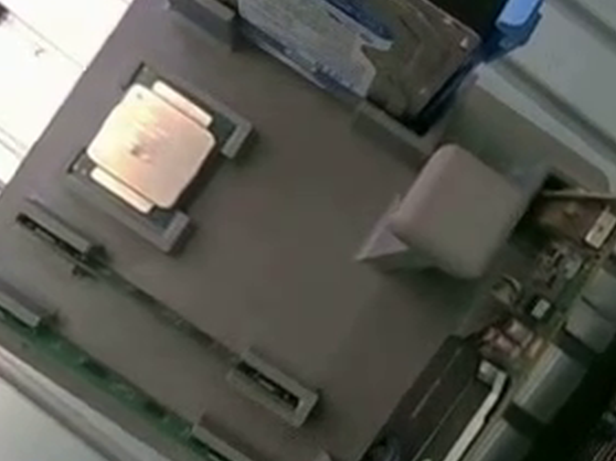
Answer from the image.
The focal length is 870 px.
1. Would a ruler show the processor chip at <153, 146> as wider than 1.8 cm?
Yes
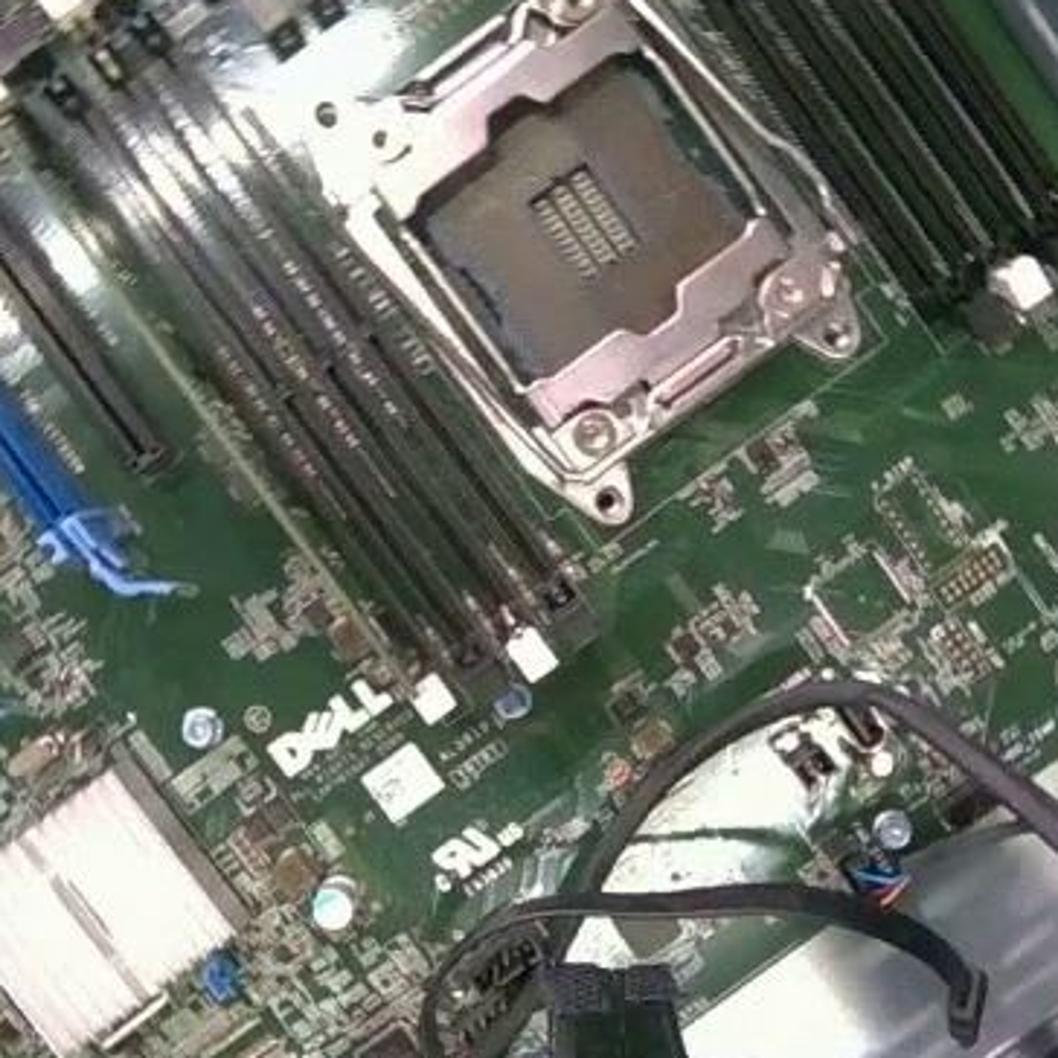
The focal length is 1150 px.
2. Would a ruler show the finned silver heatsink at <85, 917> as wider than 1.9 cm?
Yes
